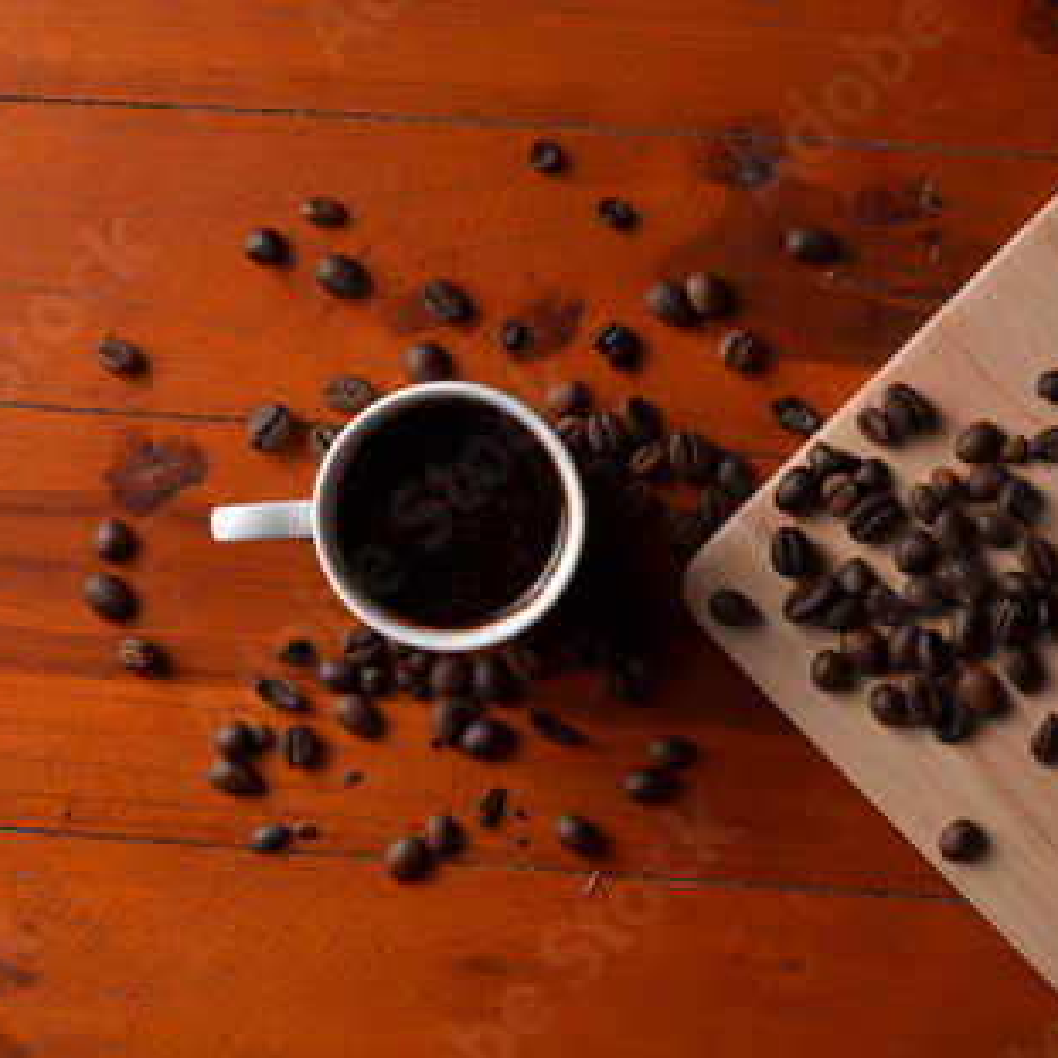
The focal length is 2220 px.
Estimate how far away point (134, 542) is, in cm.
61.0
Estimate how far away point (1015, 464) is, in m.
0.573
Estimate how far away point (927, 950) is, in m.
0.593
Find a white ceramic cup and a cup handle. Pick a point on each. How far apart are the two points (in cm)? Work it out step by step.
White ceramic cup: at (355, 583), depth ≈ 54.1 cm
Cup handle: at (263, 522), depth ≈ 53.3 cm
Gap across the image ≈ 2.6 cm
Depth gap = 54.1 - 53.3 = 0.8 cm
Total distance = √(gap across the image² + depth gap²) = √(2.6² + 0.8²) = 2.7 cm
